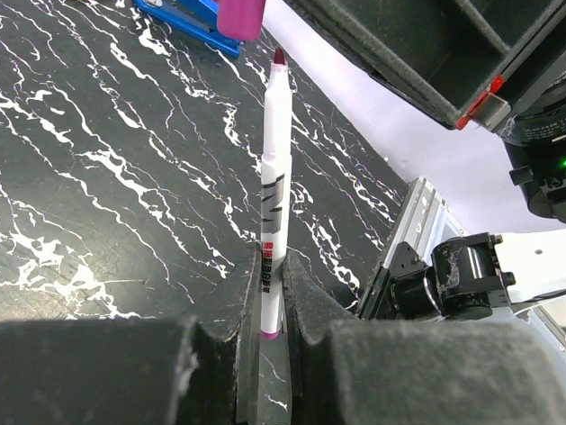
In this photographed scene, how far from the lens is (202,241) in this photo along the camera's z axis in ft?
1.16

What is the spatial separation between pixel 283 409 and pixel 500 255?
10.71 inches

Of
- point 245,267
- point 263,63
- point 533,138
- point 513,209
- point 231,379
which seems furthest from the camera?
point 513,209

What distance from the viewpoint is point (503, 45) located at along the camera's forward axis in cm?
10.4

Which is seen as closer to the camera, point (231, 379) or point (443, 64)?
point (231, 379)

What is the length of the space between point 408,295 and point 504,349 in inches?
17.74

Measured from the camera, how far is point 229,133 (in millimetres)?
442

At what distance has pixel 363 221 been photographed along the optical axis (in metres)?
0.52

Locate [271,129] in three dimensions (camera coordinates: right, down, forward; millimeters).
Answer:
(-4, -25, 108)

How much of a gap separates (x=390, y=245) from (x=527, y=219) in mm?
306

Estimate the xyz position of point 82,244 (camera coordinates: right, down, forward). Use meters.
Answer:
(-0.166, 0.026, 0.287)

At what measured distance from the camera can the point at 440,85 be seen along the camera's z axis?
114 mm

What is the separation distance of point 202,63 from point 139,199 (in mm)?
232

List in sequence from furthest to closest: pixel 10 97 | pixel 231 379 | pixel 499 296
pixel 499 296 → pixel 10 97 → pixel 231 379

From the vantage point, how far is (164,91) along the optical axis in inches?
16.14

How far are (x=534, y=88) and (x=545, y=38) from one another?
1.5 centimetres

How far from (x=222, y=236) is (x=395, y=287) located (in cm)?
24.7

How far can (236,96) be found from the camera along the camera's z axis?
479mm

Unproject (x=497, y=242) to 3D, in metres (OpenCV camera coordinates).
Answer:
(0.231, 0.033, 0.382)

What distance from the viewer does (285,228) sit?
0.13m

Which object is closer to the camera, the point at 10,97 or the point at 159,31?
the point at 10,97

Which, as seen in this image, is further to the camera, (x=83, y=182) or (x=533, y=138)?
(x=83, y=182)

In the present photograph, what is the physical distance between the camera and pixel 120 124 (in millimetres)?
356
